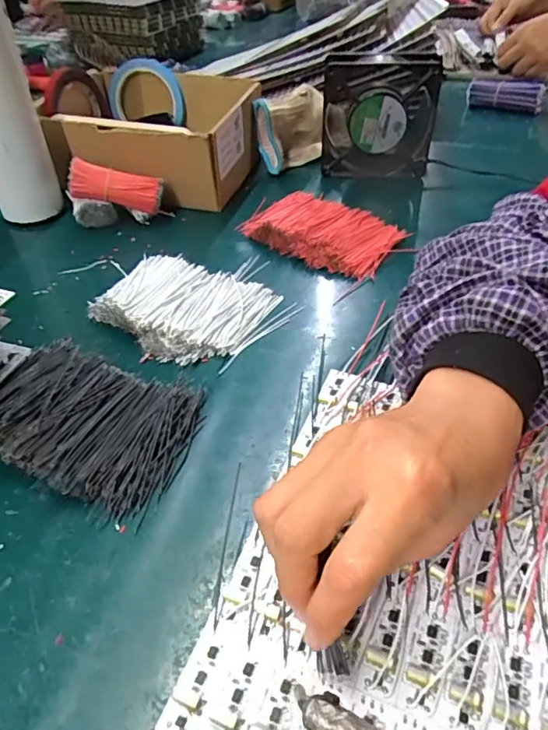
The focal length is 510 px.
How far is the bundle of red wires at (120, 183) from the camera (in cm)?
50.8
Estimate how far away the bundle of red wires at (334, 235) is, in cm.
49.9
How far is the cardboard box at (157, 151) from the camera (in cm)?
59.0
